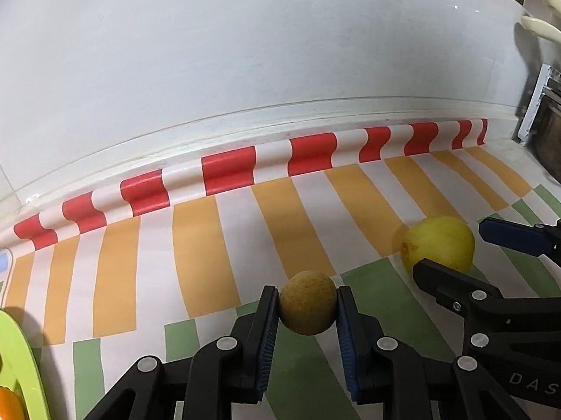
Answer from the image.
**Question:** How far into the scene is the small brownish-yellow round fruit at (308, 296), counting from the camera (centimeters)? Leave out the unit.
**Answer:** 10.6

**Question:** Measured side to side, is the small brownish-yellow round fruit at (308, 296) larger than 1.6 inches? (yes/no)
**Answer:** no

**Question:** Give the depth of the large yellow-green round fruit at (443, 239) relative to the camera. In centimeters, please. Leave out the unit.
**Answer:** 14.2

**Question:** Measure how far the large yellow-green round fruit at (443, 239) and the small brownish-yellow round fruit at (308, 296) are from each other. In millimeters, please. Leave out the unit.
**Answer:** 90

